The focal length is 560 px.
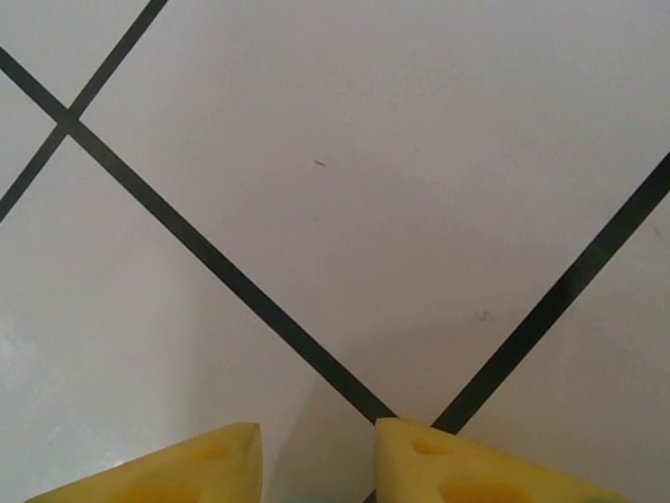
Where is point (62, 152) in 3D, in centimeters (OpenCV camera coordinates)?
(-5.9, -2.2, 11.7)

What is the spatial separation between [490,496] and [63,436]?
0.276ft

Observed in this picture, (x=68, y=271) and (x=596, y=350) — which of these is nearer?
(x=596, y=350)

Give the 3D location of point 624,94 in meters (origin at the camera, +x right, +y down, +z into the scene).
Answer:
(0.047, -0.026, 0.092)

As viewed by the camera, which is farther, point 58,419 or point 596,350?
point 58,419

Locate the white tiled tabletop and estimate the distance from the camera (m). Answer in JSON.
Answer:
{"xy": [422, 114], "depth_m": 0.100}

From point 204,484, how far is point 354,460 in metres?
0.034

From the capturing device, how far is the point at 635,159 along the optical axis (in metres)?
0.091

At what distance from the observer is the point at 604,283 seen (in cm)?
9.0

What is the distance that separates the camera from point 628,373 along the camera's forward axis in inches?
3.46

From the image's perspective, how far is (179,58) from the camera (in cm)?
11.3

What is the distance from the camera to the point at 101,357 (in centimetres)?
11.0

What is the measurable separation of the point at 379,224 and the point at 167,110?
0.165 feet

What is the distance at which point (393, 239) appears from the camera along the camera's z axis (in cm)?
9.9

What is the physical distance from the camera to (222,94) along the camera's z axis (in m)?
0.110

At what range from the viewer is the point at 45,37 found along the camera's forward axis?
0.400 ft

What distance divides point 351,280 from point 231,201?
0.028 metres

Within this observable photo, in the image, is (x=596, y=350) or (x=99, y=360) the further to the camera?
(x=99, y=360)
